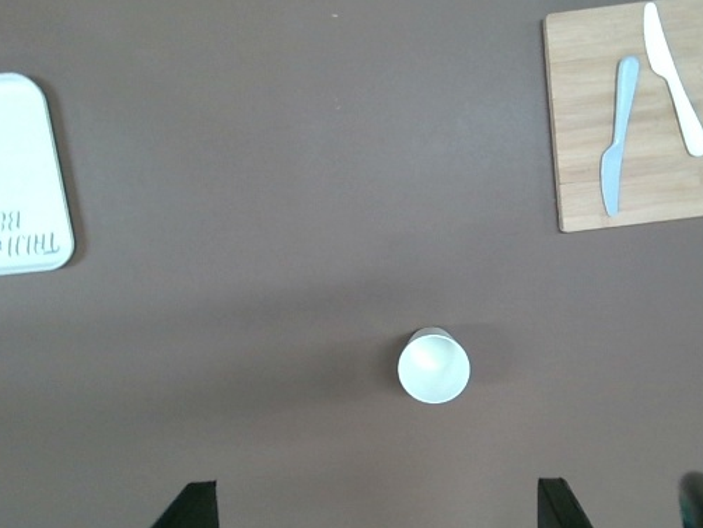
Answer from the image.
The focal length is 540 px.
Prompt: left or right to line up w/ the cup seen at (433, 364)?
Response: Right

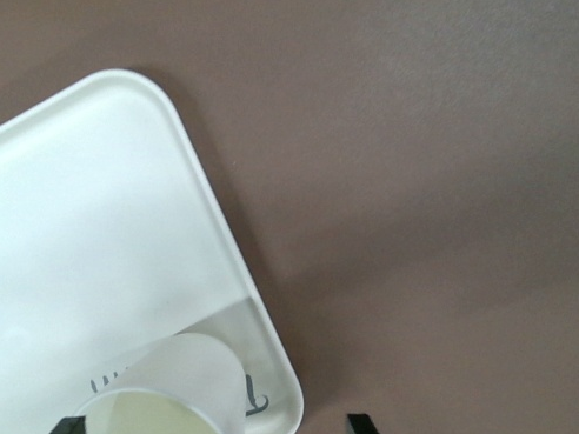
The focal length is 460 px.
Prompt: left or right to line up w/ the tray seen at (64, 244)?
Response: Left

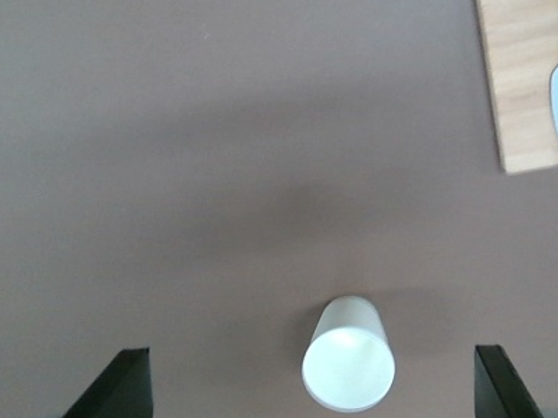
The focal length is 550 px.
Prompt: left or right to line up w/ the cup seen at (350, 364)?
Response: Right

